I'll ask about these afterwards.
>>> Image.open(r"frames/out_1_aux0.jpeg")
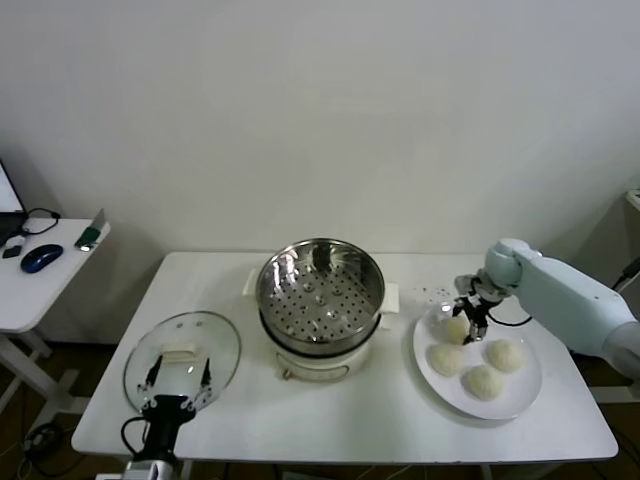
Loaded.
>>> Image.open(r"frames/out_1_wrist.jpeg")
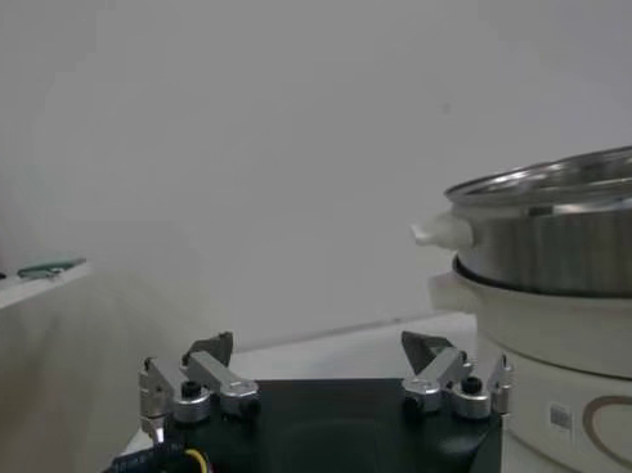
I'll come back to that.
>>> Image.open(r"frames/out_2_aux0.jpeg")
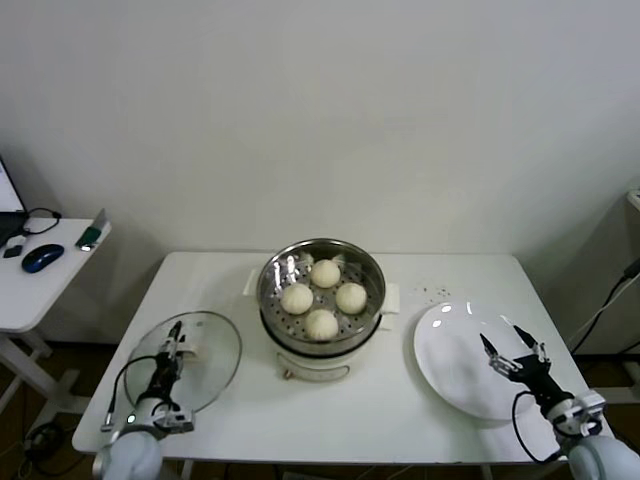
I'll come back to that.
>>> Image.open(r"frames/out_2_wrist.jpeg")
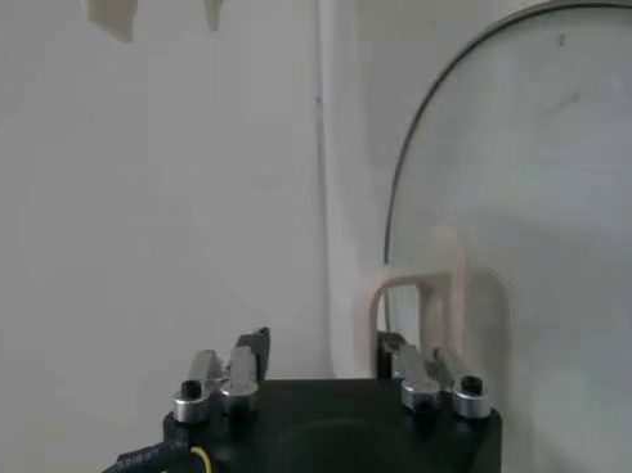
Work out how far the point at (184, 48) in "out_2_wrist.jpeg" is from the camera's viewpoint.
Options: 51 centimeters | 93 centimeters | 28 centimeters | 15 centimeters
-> 51 centimeters
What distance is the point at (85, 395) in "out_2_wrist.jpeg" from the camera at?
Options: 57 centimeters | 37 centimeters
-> 57 centimeters
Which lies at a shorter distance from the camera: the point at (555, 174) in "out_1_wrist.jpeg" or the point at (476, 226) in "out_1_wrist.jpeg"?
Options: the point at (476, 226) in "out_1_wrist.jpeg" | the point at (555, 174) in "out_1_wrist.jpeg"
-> the point at (476, 226) in "out_1_wrist.jpeg"
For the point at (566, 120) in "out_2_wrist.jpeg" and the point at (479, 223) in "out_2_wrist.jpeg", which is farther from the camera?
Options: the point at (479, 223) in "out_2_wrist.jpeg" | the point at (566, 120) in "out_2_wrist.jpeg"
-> the point at (479, 223) in "out_2_wrist.jpeg"
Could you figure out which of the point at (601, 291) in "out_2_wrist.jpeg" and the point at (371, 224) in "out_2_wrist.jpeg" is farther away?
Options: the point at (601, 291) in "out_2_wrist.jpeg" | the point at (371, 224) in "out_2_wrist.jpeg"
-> the point at (371, 224) in "out_2_wrist.jpeg"
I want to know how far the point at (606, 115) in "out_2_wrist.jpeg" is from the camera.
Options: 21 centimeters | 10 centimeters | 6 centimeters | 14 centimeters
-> 14 centimeters
